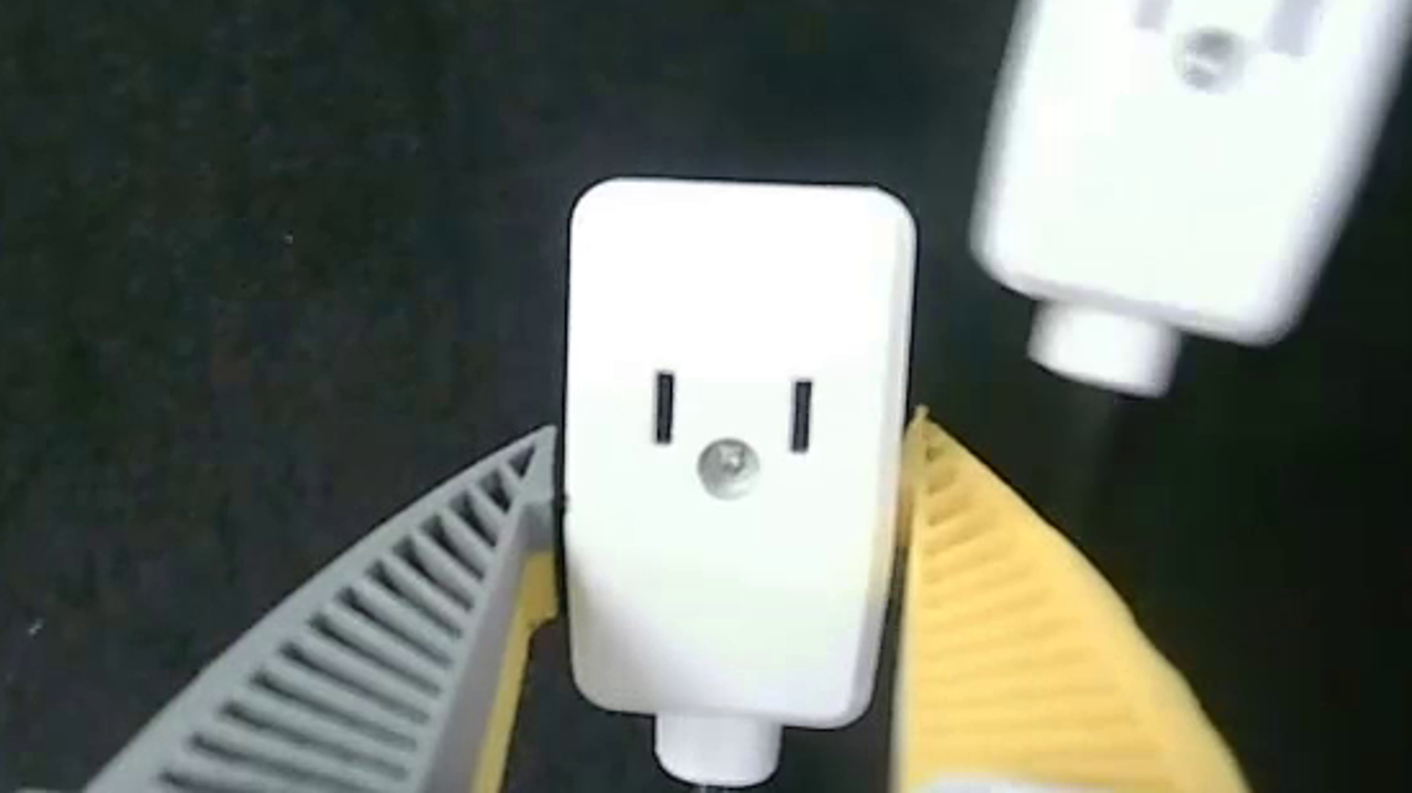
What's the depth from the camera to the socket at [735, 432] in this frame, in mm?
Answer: Estimated at 106 mm.
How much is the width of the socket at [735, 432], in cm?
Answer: 3.0 cm, roughly.
